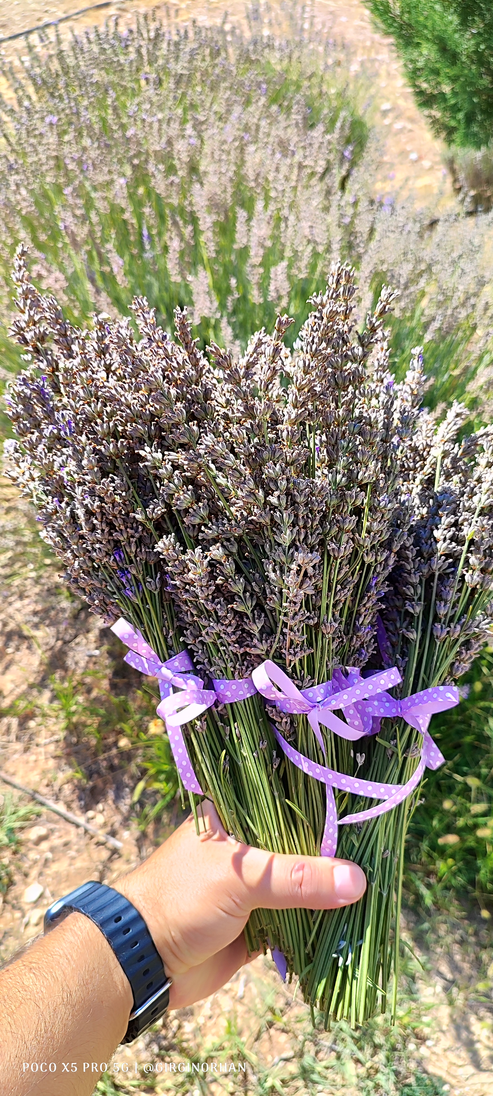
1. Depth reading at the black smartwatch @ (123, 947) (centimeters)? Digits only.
34.5
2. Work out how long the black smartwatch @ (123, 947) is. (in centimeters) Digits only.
7.2
